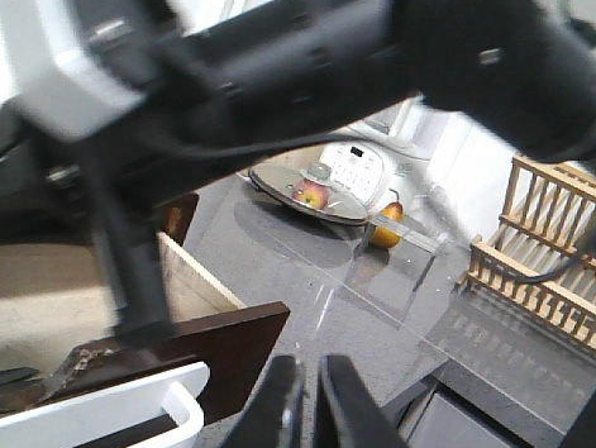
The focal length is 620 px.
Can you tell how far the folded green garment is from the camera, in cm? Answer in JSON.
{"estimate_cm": null}
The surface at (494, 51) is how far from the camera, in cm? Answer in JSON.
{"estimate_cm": 24.2}
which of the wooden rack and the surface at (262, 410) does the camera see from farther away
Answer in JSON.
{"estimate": "wooden rack"}
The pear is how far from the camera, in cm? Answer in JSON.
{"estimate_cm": 114.5}
